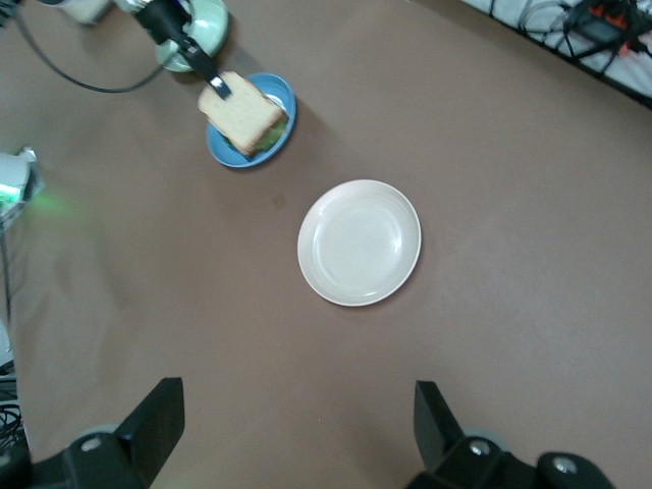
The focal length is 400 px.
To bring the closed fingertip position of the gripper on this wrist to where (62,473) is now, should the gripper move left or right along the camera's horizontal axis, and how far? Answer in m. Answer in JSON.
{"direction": "left", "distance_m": 0.054}

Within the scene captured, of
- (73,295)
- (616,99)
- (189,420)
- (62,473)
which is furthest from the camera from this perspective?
(73,295)

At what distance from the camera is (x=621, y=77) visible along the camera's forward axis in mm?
534

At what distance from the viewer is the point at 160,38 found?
64.1 cm

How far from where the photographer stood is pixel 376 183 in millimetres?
611

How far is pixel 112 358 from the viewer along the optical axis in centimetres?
77.8

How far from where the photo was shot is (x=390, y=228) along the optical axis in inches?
23.64

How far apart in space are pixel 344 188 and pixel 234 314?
0.947 feet

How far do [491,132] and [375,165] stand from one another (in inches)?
7.15

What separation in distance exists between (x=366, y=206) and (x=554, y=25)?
38.4cm

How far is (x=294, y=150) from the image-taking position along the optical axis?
2.379 ft

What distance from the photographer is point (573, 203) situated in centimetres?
51.5

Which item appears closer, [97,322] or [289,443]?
[289,443]

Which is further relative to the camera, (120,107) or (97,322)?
(120,107)

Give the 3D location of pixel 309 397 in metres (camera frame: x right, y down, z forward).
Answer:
(-0.029, 0.229, 0.595)

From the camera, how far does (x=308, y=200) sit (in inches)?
26.98

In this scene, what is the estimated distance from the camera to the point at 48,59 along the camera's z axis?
1194 mm

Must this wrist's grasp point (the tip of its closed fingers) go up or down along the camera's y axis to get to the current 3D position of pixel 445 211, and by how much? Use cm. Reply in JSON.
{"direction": "up", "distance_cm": 11.1}

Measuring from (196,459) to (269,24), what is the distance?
2.803 ft

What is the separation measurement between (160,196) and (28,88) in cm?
77.3

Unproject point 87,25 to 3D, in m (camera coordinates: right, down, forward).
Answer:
(-0.712, -0.650, 1.151)

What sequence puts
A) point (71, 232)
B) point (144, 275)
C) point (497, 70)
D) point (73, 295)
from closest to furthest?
point (497, 70) < point (144, 275) < point (73, 295) < point (71, 232)

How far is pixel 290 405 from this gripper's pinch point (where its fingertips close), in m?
0.48

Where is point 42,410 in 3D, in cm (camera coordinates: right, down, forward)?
(-60.3, 34.5, 82.3)

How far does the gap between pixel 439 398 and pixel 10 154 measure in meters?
1.44

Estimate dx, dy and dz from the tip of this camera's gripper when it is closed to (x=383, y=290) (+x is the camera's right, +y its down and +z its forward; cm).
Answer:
(9.0, 0.5, 40.6)

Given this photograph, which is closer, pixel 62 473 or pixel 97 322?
pixel 62 473
